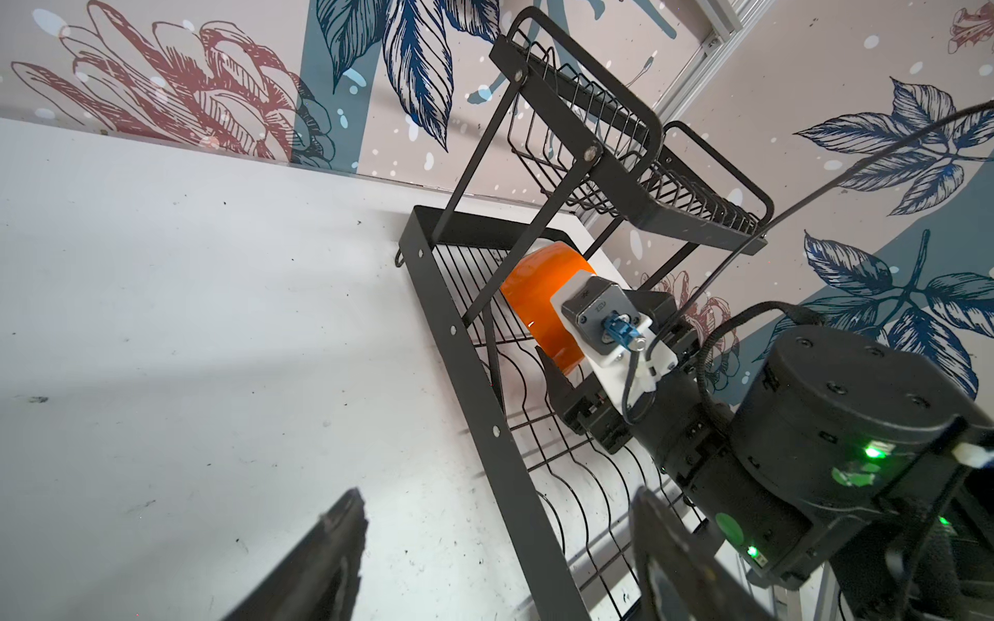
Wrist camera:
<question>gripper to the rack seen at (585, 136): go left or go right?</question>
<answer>Right.</answer>
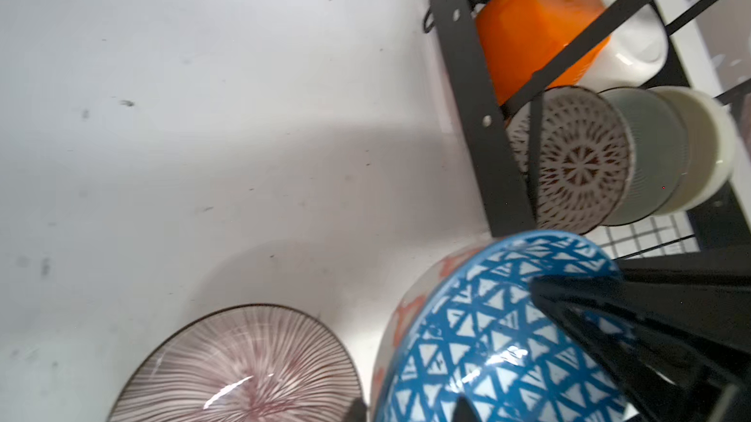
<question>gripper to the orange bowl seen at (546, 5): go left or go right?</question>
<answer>Right.</answer>
